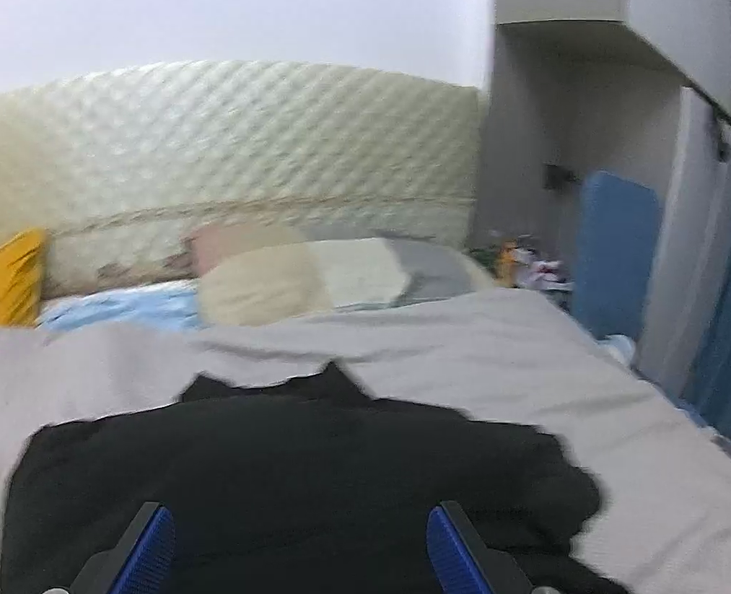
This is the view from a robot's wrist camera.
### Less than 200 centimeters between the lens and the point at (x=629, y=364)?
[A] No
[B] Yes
B

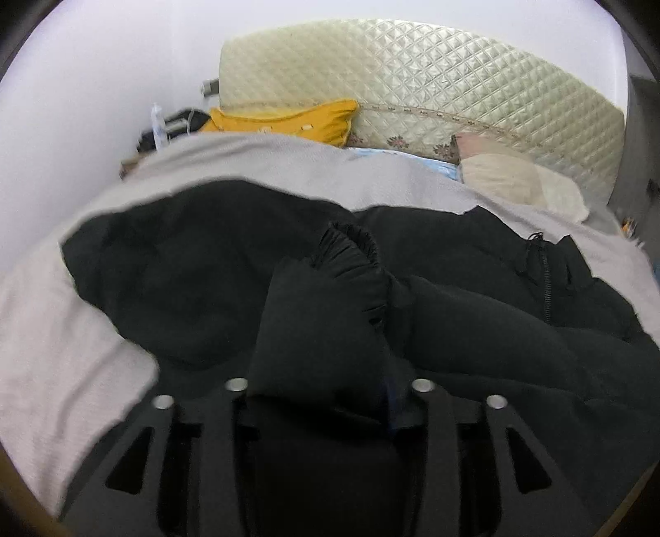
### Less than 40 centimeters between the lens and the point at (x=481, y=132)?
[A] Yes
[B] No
B

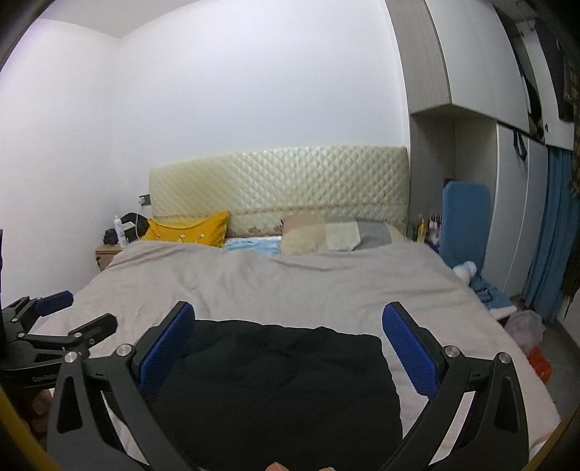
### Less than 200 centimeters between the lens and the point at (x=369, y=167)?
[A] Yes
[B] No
A

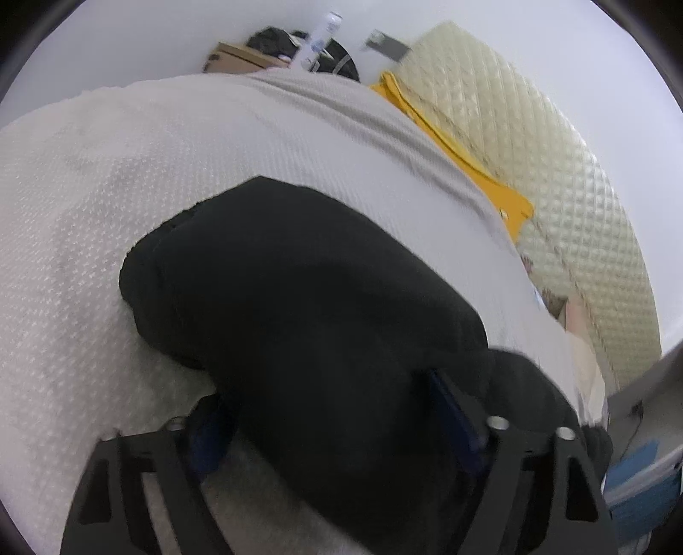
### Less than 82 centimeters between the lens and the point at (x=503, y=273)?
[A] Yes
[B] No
A

